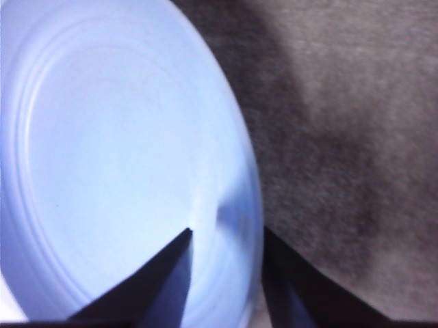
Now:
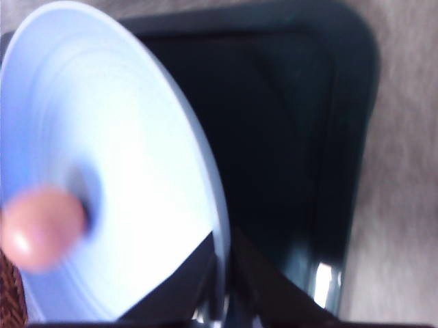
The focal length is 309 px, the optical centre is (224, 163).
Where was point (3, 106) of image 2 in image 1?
out of view
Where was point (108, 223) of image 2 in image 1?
out of view
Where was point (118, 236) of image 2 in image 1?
out of view
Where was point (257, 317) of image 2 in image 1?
on the gripper
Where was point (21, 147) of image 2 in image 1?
out of view
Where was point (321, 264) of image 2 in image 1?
out of view
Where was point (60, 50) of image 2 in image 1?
out of view
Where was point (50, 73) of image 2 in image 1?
out of view
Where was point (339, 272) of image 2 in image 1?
out of view
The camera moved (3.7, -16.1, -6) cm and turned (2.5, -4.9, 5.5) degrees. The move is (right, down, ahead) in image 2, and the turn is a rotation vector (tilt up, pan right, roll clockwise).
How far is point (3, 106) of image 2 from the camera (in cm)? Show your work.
Match in image 1: out of view, so can't triangulate
Estimated depth: about 19.2 cm
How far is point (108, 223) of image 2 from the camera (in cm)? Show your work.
Match in image 1: out of view, so can't triangulate
Estimated depth: about 18.1 cm
